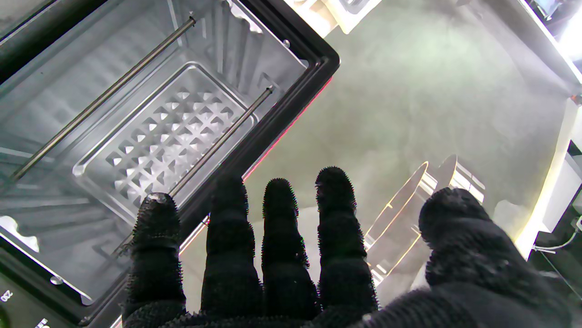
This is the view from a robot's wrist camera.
Query: the point at x=251, y=208 vs the point at x=154, y=108, which is further away
Result: The point at x=251, y=208.
Query: whether the point at x=532, y=217 is farther from the viewer than the point at x=148, y=162
Result: Yes.
Query: What's the range from the camera to the point at x=454, y=28?
Result: 0.915 m.
Query: What's the depth to the point at x=142, y=271?
Result: 0.087 m.
